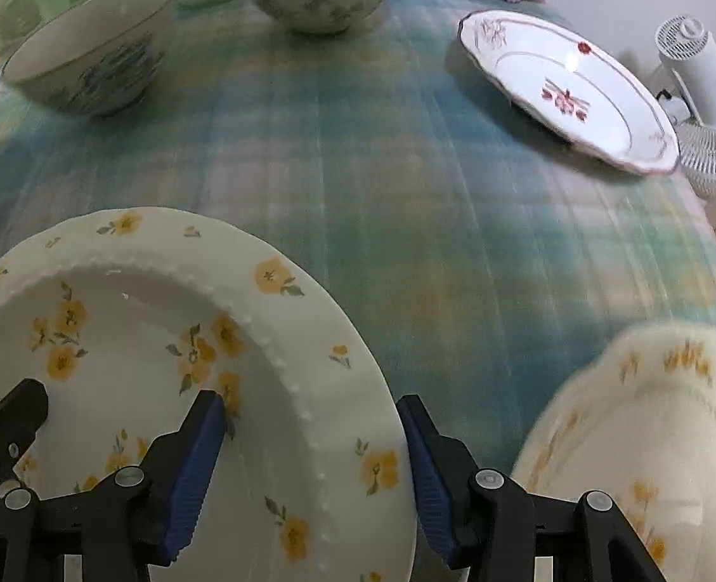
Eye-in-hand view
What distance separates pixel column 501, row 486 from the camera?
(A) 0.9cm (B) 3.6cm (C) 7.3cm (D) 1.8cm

C

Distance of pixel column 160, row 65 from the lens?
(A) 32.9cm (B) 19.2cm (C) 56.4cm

B

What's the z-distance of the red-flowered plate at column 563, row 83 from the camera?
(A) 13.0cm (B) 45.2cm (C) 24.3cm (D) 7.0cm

C

